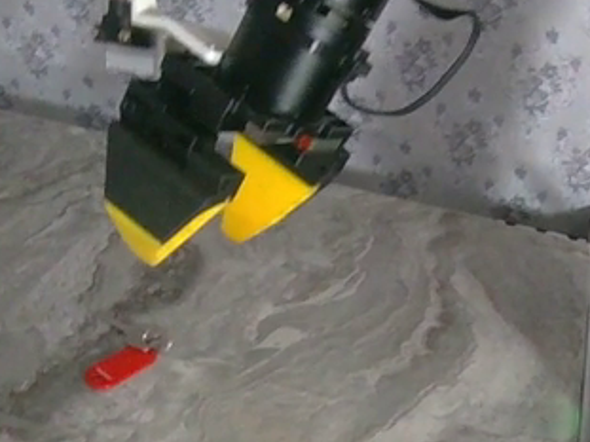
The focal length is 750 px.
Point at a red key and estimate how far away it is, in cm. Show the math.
Pixel: (118, 368)
Endpoints: (88, 382), (154, 349)
Span in pixels = sqrt((154 - 88)^2 + (382 - 349)^2) = 74 px
Real span: about 4.5 cm
Distance = focal length * real span / span in pixels = 750 * 4.5 / 74 = 45.6 cm
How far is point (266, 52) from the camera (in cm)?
33.8
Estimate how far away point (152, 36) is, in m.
0.371
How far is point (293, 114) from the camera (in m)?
0.353
